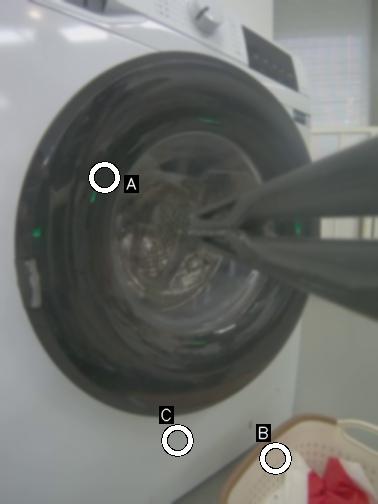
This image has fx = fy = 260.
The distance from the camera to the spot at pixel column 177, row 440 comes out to 0.449 metres.
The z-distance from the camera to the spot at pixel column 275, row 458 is 0.454 metres.
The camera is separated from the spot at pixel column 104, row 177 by 0.289 metres.
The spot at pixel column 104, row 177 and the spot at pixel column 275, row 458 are 0.518 metres apart.
